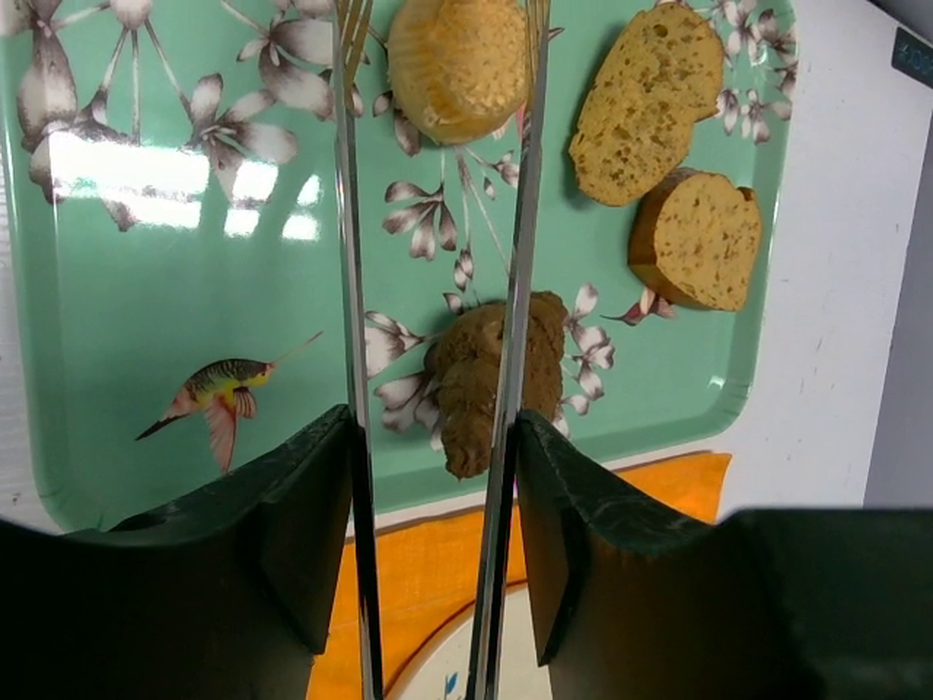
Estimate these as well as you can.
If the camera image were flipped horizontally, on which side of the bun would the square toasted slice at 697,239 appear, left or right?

Left

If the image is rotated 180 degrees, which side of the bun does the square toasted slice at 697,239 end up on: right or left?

Left

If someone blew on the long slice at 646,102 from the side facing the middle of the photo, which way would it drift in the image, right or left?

Right

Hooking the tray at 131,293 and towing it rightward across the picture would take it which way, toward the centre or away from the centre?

Toward the centre

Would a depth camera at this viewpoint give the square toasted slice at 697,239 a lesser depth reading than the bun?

No

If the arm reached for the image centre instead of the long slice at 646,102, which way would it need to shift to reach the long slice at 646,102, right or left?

Right

